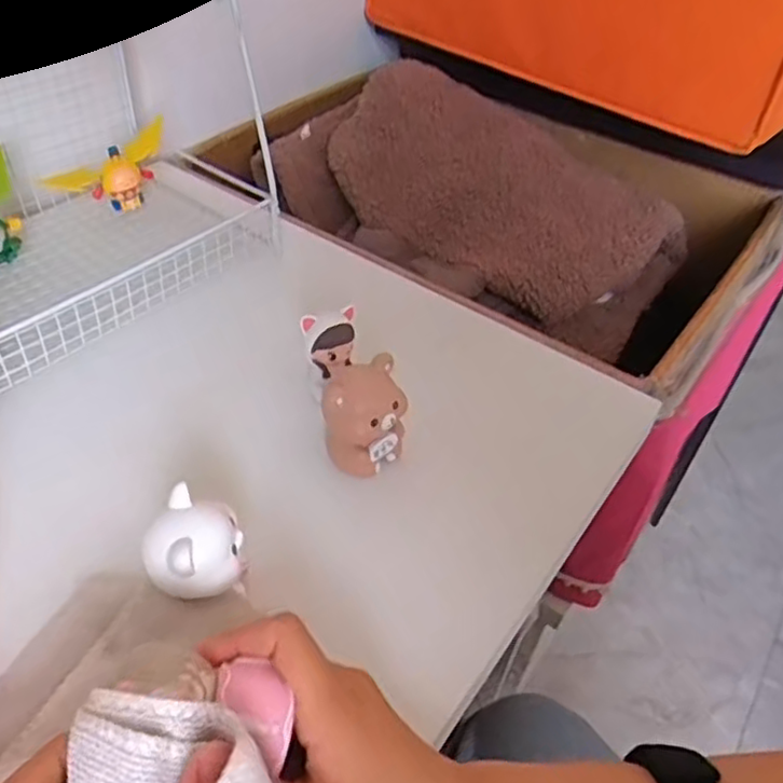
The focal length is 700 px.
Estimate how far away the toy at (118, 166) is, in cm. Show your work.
Edges: (42, 184), (163, 118)
Actual size ≈ 11.4 cm
Size in the image = √((163 - 42)² + (184 - 118)²) = 138 px
Distance = focal length × actual size / size in the image = 700 × 11.4 / 138 = 57.8 cm
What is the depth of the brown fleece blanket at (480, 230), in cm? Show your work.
Edges: (303, 122), (655, 299)
Actual size ≈ 40.0 cm
Size in the image = √((655 - 303)² + (299 - 122)²) = 394 px
Distance = focal length × actual size / size in the image = 700 × 40.0 / 394 = 71.1 cm
